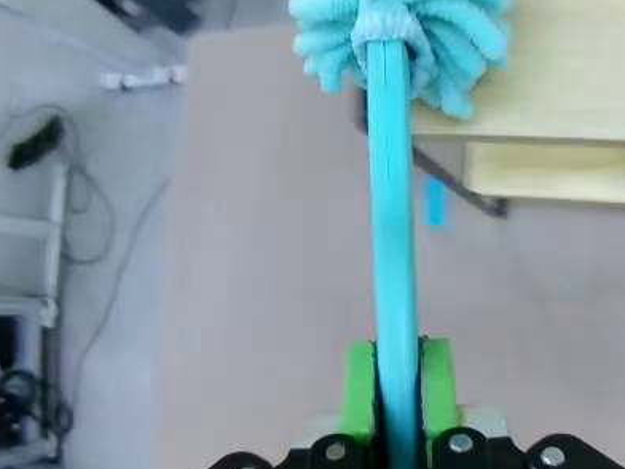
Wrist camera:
Q1. Tell me whether the surface at x=3, y=93 is closer to the camera than the surface at x=228, y=19. (yes/no)
A1. No.

Q2. Is the surface at x=42, y=212 set back farther from the camera than the surface at x=327, y=382? (yes/no)
A2. Yes.

Q3. Give me the difference in range between the surface at x=187, y=34 and the surface at x=554, y=3, the first being farther. Reply in plain English.
A3. About 1.66 m.

Q4. What is the distance between the camera and the surface at x=431, y=324? Reply in plain English.
A4. It's 0.55 m away.

Q5. Next, the distance between the surface at x=228, y=19 and the surface at x=42, y=212. Reply in plain English.
A5. They're about 1.05 m apart.

